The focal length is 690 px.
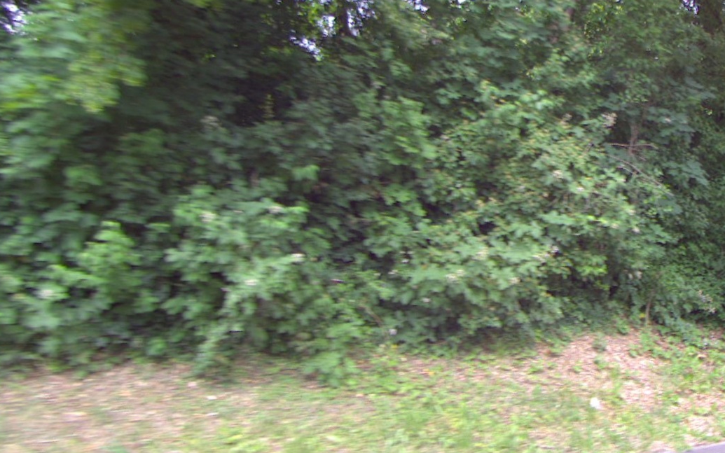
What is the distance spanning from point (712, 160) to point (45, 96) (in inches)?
371

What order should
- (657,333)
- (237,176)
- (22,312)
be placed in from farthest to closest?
(657,333) > (237,176) > (22,312)

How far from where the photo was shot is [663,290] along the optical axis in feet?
30.2

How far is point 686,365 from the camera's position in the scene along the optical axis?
7.98m

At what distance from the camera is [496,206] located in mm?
7932

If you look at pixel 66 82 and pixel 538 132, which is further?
pixel 538 132

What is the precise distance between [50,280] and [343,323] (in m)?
2.69

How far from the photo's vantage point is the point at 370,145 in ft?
22.1

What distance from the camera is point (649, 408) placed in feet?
21.7

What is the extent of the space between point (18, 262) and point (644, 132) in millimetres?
7356

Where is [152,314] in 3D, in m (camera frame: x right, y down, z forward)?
(-1.78, 0.74, 6.12)

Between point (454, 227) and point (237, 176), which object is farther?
point (454, 227)

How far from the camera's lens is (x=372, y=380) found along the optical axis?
6.13 m

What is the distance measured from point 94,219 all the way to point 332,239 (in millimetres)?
2287

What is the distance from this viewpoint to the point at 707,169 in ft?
33.7

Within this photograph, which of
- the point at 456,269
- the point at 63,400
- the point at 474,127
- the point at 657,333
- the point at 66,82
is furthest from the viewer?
the point at 657,333

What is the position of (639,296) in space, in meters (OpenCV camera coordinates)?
(3.89, 0.93, 9.27)

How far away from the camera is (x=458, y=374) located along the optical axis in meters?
6.76

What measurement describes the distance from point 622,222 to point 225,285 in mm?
4430

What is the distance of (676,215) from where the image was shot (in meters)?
9.63

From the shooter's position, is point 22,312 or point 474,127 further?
point 474,127

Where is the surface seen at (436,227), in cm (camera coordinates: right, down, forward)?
(86, 0, 790)

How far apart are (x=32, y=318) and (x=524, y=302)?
5212 millimetres
